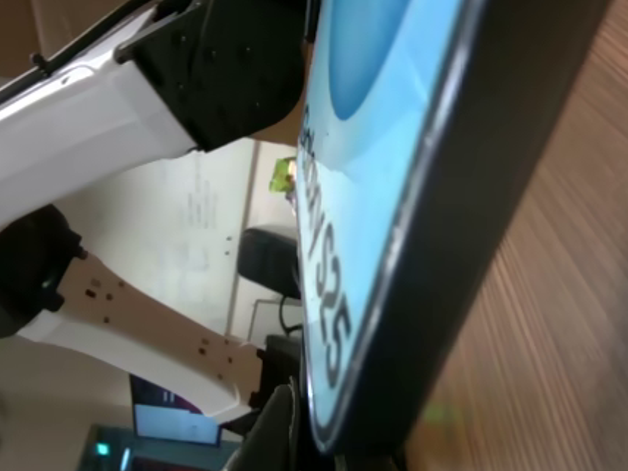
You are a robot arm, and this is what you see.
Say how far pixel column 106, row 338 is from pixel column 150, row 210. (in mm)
Roughly 2381 millimeters in a straight line.

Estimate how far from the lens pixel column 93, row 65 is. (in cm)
It's about 25.5 centimeters away.

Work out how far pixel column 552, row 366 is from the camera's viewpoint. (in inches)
10.1 inches.

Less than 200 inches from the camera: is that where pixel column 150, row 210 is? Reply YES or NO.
YES

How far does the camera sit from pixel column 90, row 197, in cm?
256.5 centimeters from the camera.

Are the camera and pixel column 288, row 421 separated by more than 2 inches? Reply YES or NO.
YES

